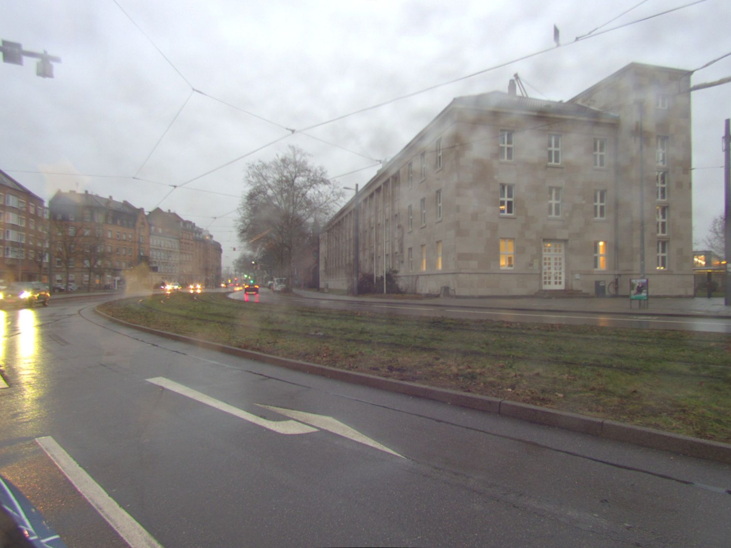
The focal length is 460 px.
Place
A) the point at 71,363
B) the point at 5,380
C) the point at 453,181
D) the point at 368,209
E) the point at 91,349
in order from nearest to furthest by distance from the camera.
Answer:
the point at 5,380
the point at 71,363
the point at 91,349
the point at 453,181
the point at 368,209

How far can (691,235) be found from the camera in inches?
1227

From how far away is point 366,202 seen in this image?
55610mm

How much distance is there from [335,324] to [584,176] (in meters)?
24.4

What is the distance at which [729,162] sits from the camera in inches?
857

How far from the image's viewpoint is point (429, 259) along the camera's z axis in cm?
3358

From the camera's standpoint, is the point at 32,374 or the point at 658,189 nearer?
the point at 32,374

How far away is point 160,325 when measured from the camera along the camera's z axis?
1476 cm

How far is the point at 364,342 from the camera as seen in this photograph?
34.2 feet

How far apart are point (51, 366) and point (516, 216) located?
2715cm

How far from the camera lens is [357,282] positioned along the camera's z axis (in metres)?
36.5

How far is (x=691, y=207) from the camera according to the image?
102 feet

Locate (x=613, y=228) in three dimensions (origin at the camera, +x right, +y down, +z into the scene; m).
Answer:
(17.39, -3.11, 31.51)

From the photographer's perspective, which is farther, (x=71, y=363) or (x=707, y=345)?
(x=707, y=345)

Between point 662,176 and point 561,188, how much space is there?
7470mm

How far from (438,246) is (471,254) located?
3639 mm

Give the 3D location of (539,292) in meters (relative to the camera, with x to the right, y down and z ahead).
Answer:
(11.54, 1.22, 29.99)

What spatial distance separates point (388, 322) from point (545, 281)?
739 inches

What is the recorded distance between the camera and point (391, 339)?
35.9 ft

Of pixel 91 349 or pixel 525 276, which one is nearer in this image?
pixel 91 349

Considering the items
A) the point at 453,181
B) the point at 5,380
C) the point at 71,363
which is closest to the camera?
the point at 5,380

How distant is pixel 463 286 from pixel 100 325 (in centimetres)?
2010

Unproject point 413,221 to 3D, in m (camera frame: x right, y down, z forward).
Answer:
(3.99, -4.20, 37.25)
